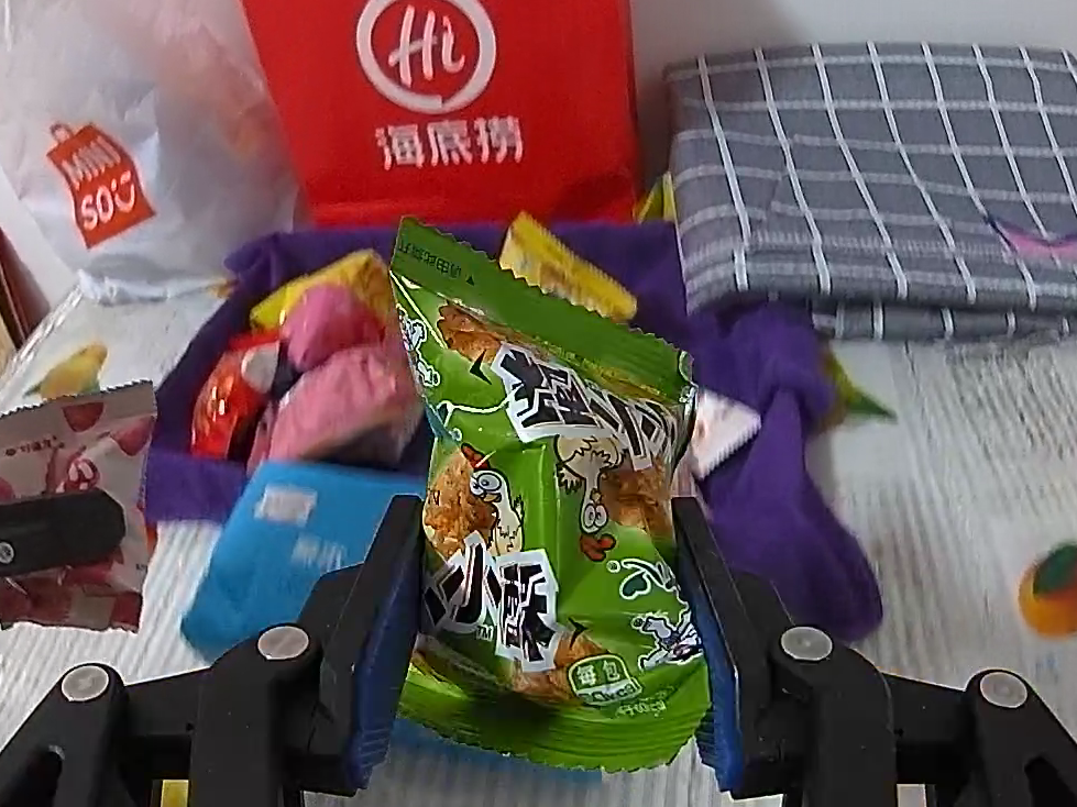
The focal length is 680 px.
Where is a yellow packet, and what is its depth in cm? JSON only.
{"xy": [534, 255], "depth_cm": 32.1}
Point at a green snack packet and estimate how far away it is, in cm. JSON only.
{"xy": [559, 648], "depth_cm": 8.6}
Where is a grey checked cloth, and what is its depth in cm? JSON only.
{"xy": [913, 190], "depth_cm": 36.3}
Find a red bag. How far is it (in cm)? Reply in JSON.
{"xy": [436, 2], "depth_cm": 34.0}
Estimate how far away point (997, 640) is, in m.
0.209
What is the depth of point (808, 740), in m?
0.061
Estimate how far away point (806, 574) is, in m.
0.231
